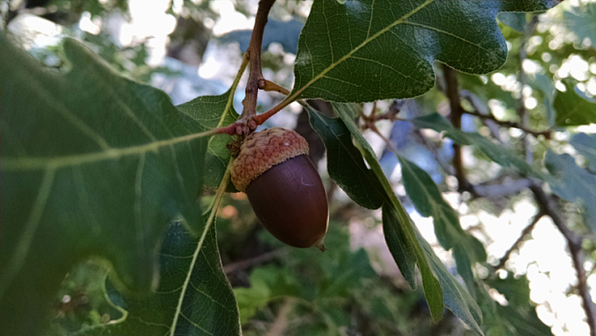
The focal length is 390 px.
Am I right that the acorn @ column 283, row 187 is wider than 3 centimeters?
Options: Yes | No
No
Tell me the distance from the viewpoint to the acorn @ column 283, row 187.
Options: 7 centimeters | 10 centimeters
7 centimeters
